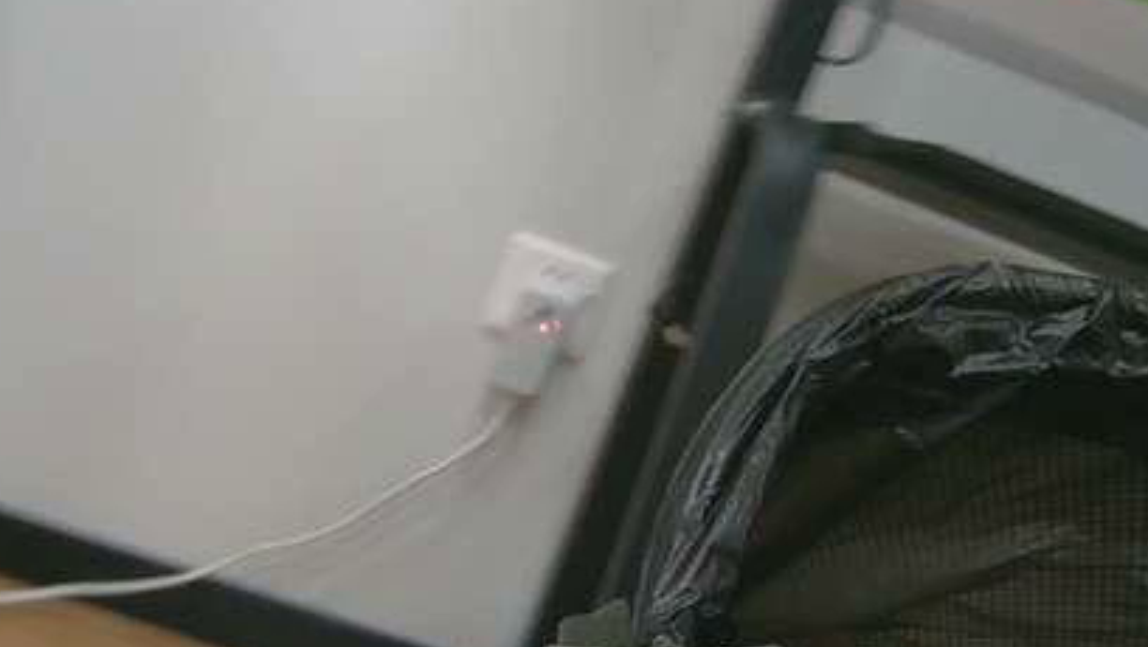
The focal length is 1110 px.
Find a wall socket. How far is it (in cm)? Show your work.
Location: (538, 265)
Edge pixels: (497, 276), (595, 310)
Size in pixels = √((595 − 497)² + (310 − 276)²) = 104 px
Real size ≈ 8.4 cm
Depth = focal length × real size ÷ size in pixels = 1110 × 8.4 ÷ 104 = 89.7 cm
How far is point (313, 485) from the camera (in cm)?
93.9
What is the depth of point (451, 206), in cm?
88.8
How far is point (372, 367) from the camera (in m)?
0.917
